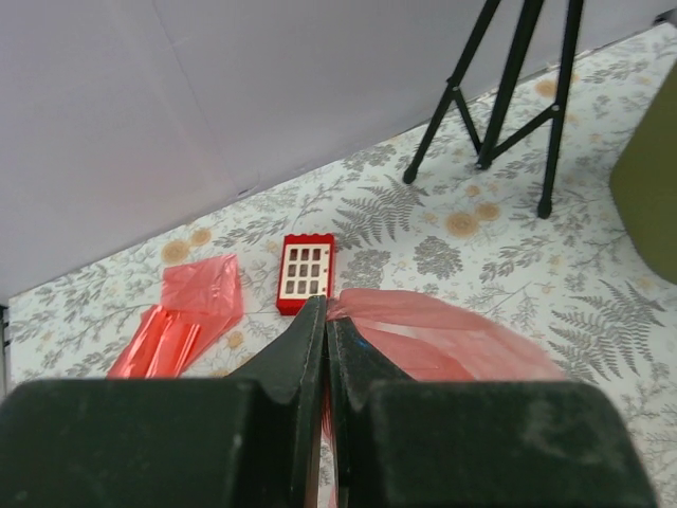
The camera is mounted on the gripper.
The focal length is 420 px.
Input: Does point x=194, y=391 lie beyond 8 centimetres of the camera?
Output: no
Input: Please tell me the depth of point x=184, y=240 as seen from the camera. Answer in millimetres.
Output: 581 millimetres
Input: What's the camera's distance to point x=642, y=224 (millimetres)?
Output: 476 millimetres
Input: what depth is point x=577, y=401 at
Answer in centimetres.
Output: 3.3 centimetres
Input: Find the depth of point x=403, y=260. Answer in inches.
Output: 20.7 inches
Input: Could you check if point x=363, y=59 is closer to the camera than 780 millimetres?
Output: yes
